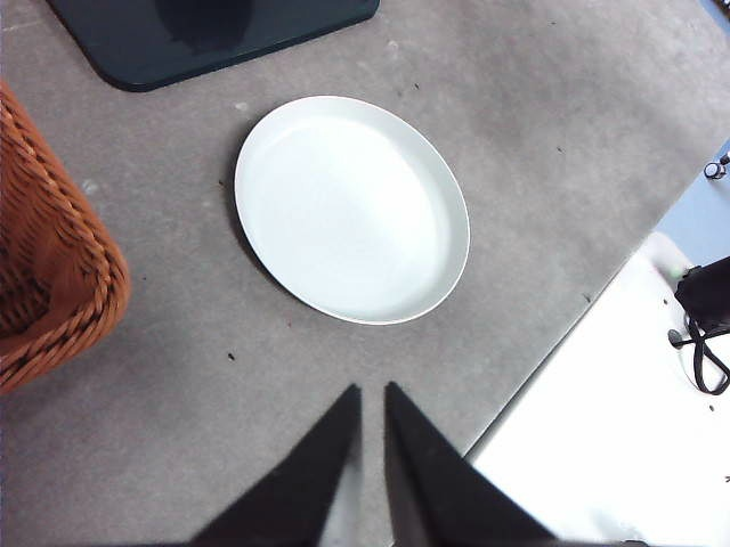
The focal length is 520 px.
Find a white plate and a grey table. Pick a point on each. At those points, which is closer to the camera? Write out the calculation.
White plate: pixel (350, 209), depth ≈ 39.6 cm
Grey table: pixel (546, 149), depth ≈ 52.8 cm
Depths: 39.6 < 52.8
Answer: white plate
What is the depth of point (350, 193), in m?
0.40
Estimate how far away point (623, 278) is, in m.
0.51
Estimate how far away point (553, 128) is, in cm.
54.6
